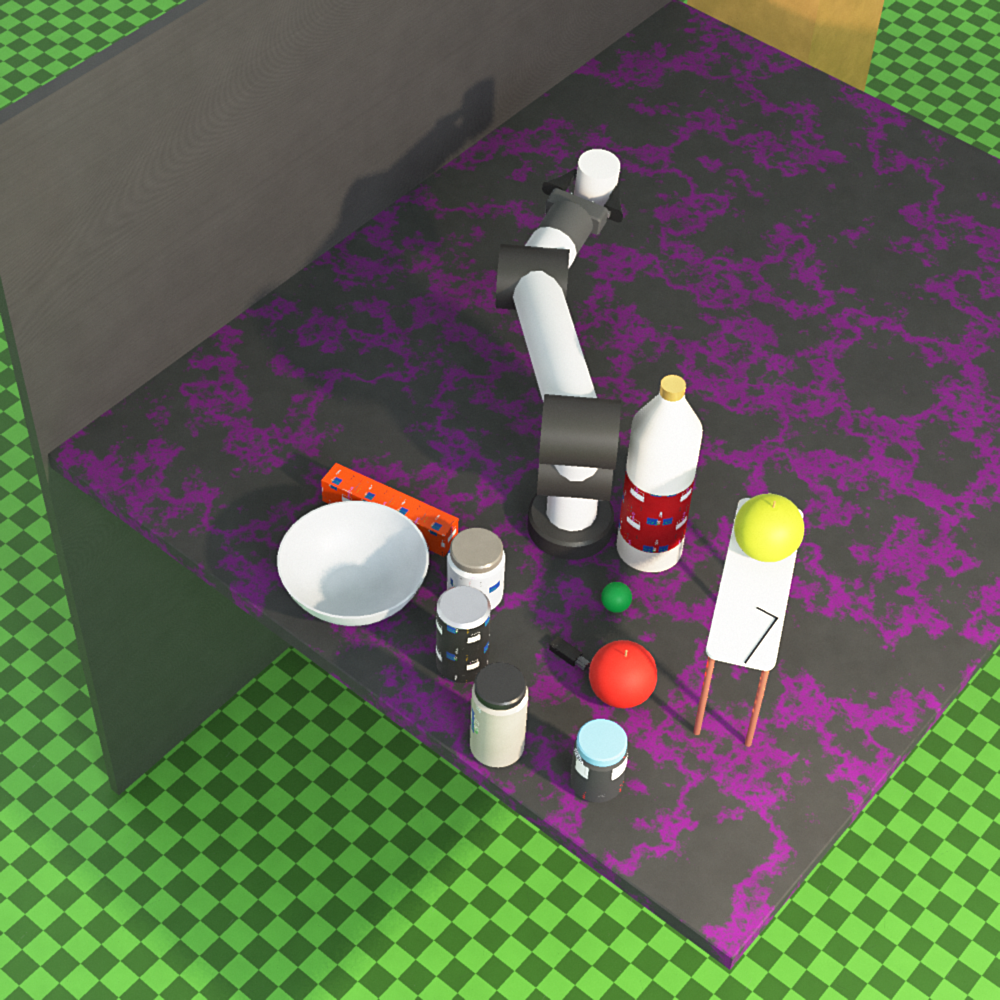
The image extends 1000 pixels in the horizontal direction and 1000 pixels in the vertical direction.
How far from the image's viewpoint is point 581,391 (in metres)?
2.33

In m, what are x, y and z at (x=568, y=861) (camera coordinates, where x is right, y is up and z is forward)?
(0.116, -0.612, 3.184)

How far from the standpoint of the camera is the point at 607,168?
265.2 cm

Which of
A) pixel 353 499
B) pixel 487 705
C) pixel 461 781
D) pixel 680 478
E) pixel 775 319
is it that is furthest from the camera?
pixel 461 781

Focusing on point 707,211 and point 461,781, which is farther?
point 461,781

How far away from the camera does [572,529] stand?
2.48m

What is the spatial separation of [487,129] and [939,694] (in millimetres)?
1234

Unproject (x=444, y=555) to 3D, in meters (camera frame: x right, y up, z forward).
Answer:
(-0.073, -0.073, 2.486)

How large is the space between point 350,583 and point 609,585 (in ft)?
1.10

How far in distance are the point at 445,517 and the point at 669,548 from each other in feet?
0.97

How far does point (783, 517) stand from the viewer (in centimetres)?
219.8

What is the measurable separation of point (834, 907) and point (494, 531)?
1.06 meters

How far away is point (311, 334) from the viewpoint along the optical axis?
2752mm

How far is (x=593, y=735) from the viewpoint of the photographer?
2.20 metres

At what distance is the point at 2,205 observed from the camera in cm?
226.1

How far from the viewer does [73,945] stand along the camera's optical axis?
3054 millimetres

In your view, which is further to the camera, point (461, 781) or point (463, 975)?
point (461, 781)
